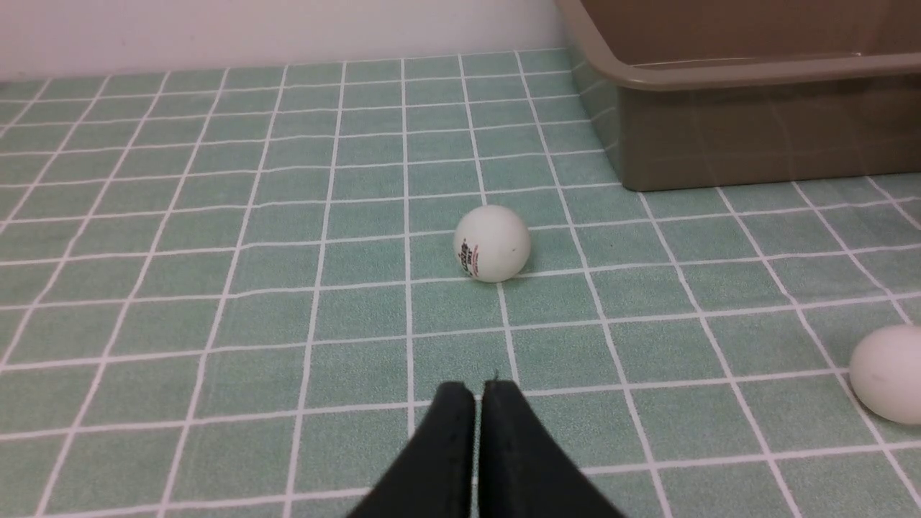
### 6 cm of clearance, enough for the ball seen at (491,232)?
yes

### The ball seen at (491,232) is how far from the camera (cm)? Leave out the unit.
31.4

